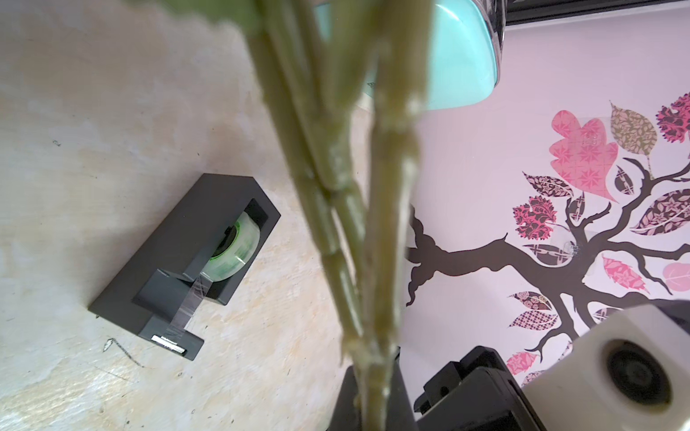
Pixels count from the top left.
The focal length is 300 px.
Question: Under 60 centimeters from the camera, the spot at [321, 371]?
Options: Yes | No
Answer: Yes

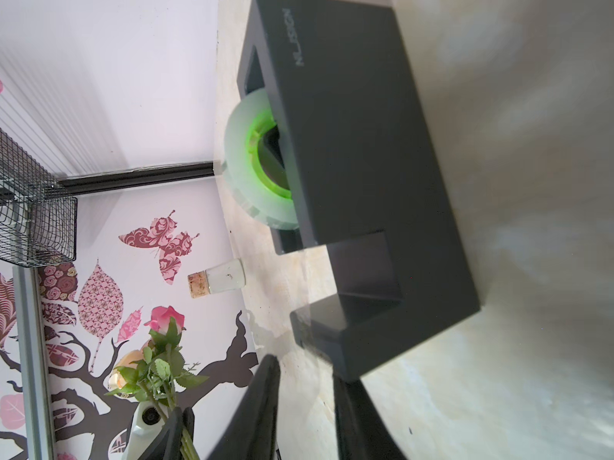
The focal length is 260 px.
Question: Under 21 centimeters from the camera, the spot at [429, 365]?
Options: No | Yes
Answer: Yes

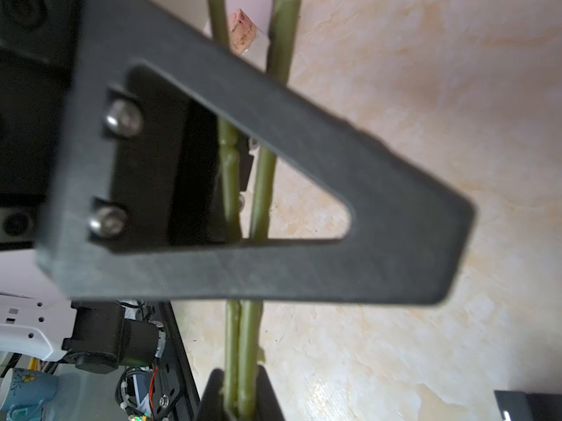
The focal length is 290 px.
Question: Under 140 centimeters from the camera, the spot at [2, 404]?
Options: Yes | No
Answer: Yes

